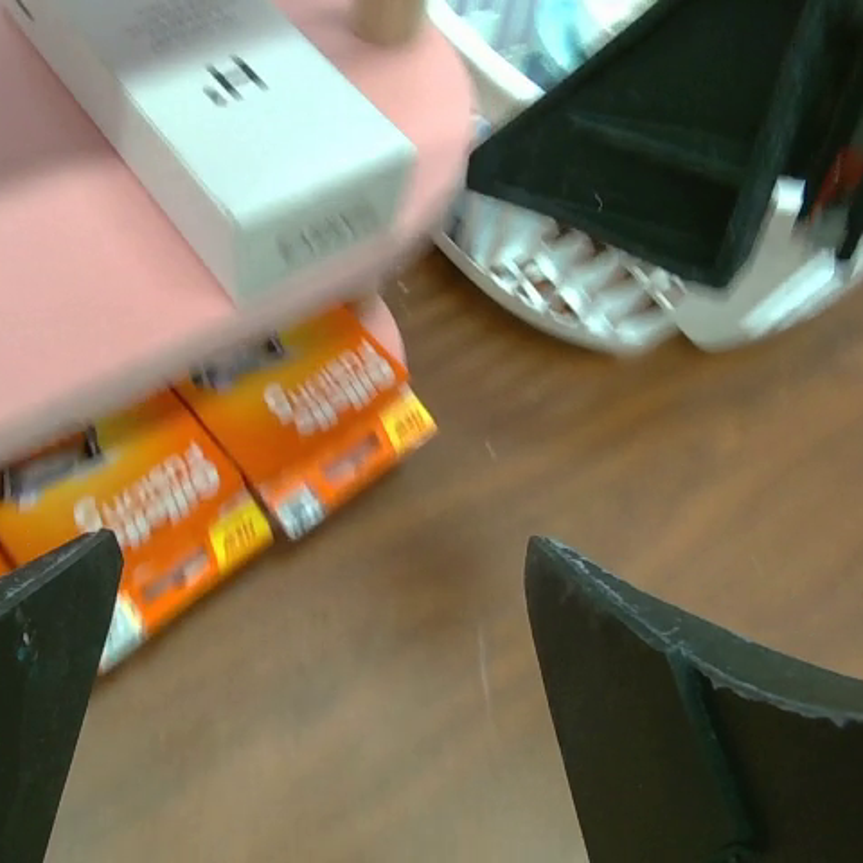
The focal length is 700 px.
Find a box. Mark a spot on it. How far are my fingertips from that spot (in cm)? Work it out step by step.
Where the fingertips would meet: at (319, 553), depth ≈ 14.8 cm
Box: at (268, 160), depth ≈ 17.7 cm
Forward = object depth − fingertip depth = 17.7 − 14.8 = 2.9 cm
Right of the fingertips ≈ -1.5 cm
Down from the fingertips ≈ -9.4 cm
Total distance = √(forward² + right² + down²) = √(2.9² + (-1.5)² + (-9.4)²) = 10.0 cm
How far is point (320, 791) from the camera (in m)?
0.316
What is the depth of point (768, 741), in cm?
6.3
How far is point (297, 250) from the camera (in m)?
0.191
